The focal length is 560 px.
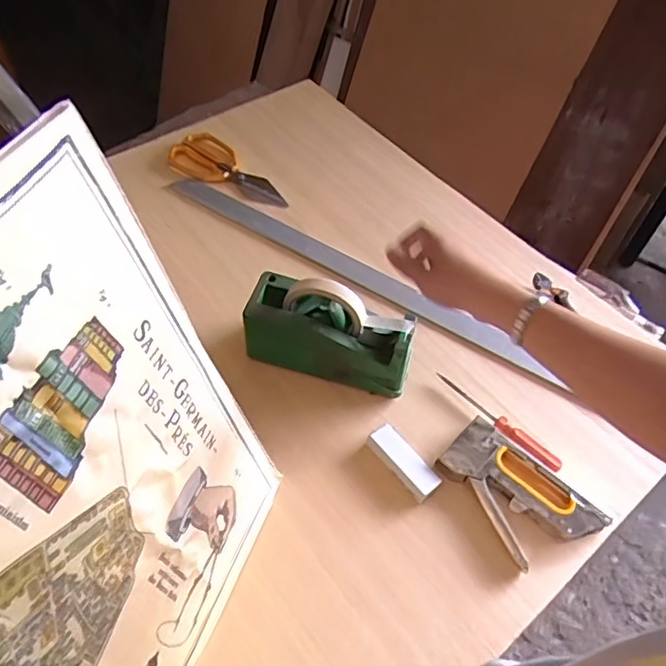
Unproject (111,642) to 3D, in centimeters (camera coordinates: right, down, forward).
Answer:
(-16.3, 22.7, 41.3)

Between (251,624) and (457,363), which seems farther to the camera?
(457,363)

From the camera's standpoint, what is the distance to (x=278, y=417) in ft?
2.18

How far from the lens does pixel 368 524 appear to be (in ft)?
2.00

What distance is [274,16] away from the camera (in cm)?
172.8

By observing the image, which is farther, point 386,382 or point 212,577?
point 386,382

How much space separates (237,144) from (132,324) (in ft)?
2.27

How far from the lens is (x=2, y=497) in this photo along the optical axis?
30.8 centimetres

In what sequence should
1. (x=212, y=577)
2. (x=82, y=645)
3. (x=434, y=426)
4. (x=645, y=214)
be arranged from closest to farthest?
(x=82, y=645), (x=212, y=577), (x=434, y=426), (x=645, y=214)

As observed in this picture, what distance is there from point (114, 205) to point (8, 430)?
0.470 ft

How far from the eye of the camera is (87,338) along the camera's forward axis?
0.34 meters

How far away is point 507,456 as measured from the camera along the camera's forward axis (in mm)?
650

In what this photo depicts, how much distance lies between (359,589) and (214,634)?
0.15 m

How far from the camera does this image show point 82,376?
34.6 centimetres

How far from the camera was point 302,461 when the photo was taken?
64.4 centimetres

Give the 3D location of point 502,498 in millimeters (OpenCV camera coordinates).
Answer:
(187, 182, 620)

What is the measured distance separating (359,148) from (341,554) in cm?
69.1

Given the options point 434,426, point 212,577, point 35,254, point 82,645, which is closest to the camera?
point 35,254

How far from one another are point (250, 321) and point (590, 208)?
117.5 centimetres

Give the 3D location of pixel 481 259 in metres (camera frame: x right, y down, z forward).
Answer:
(0.232, -0.115, 0.883)

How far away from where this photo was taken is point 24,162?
290mm

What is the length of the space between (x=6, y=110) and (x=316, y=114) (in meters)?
0.86

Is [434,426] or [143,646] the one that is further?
[434,426]
